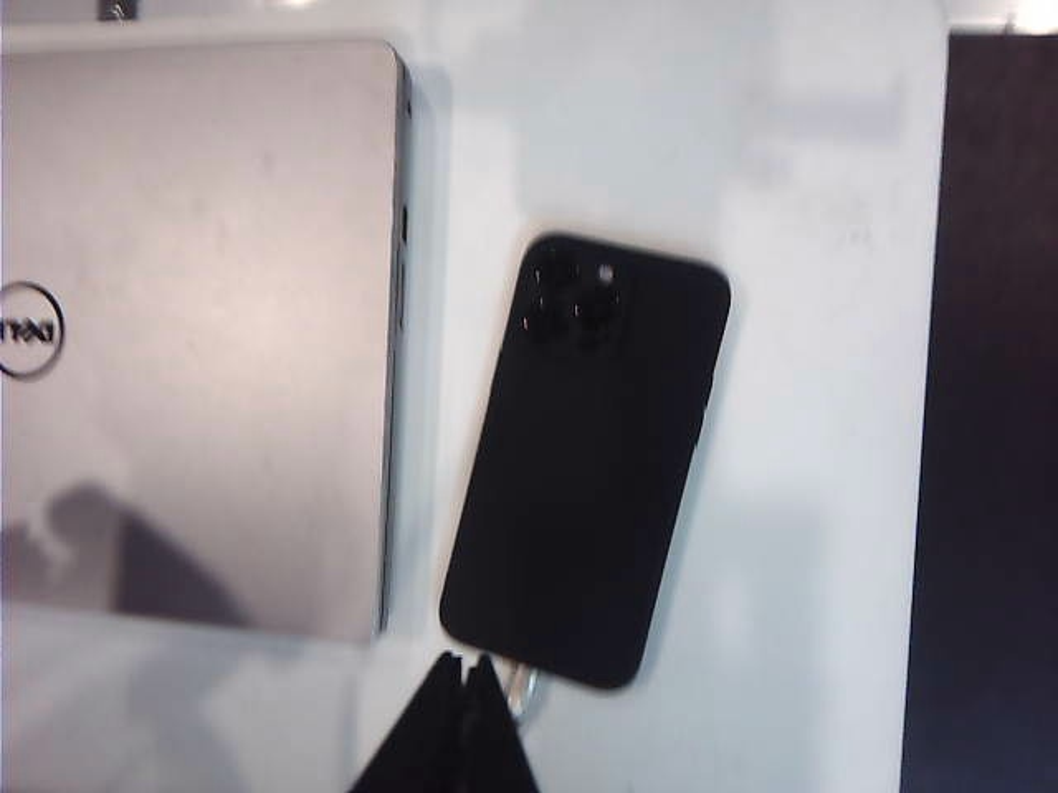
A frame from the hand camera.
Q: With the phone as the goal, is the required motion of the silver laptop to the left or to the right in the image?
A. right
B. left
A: A.
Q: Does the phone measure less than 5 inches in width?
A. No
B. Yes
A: B.
